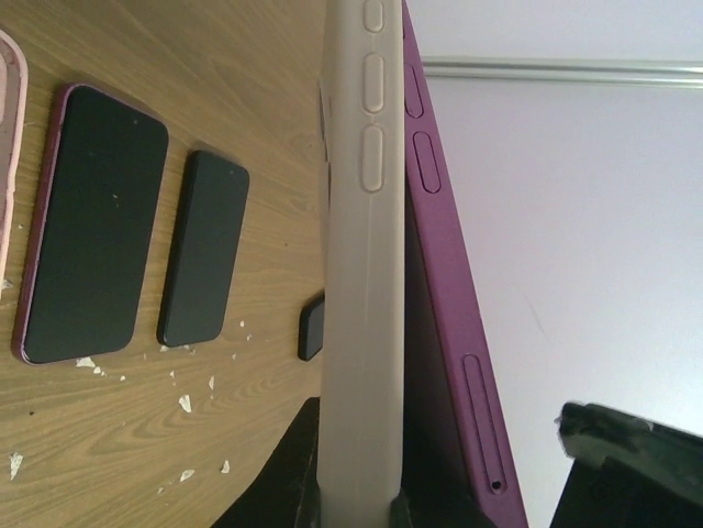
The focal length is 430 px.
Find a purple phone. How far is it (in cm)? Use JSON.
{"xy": [105, 147], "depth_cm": 23.2}
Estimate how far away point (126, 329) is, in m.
0.270
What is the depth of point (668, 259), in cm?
66.0
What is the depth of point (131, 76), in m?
0.251
